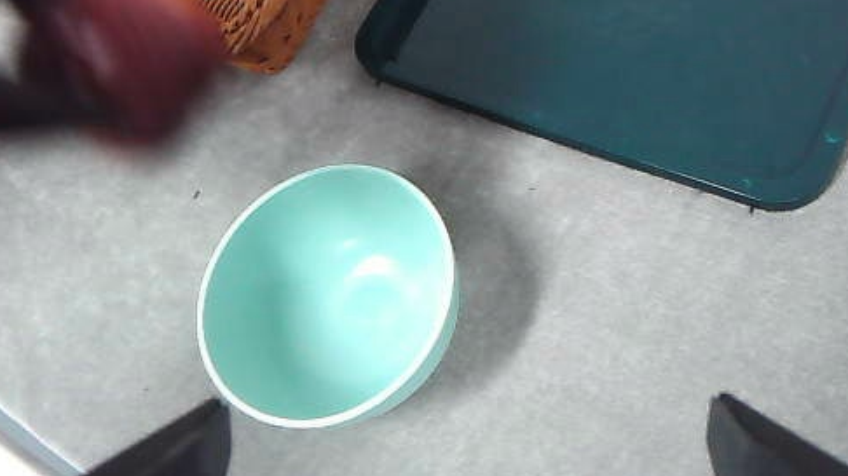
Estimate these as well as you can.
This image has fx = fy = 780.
[request] Up or down, in the image from the gripper's camera, to point the fingers at the tray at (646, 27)?
[reply] up
[request] Where's the bowl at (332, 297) relative to the claw, left or right?
[reply] left
[request] The tray sideways from the fingers: how far? Report lengths in inches. Leave out the unit. Use signs: + is left.
[reply] -3.6
[request] How much more forward travel do the fingers need to be level with the bowl? Report lengths in inches. Leave out the unit.
[reply] 9.8
[request] Give the along-axis distance from the fingertip plane to the tray. Report lengths in inches. Leave out the unit.
[reply] 12.3
